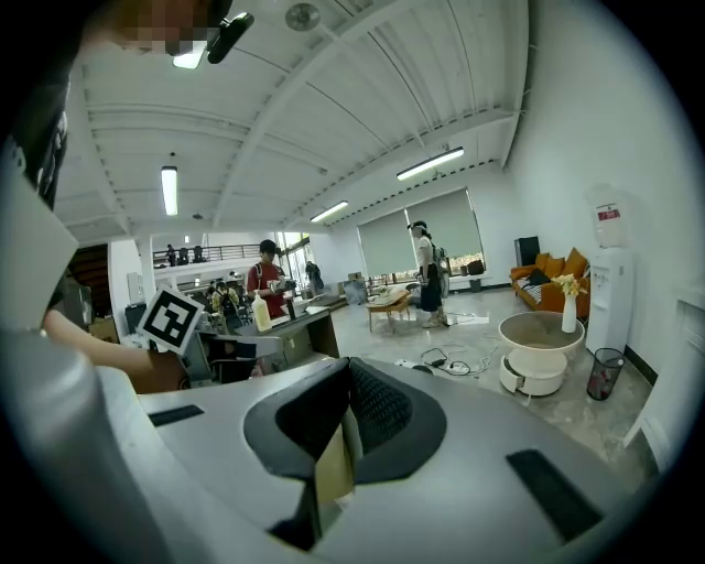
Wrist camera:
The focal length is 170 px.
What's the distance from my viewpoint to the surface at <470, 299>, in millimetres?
About 2983mm.
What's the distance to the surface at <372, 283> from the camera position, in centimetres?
It's roughly 503.5cm from the lens.
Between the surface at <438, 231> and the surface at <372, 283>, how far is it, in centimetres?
~236.7cm
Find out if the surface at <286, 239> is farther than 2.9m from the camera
yes
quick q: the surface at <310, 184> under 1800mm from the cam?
no
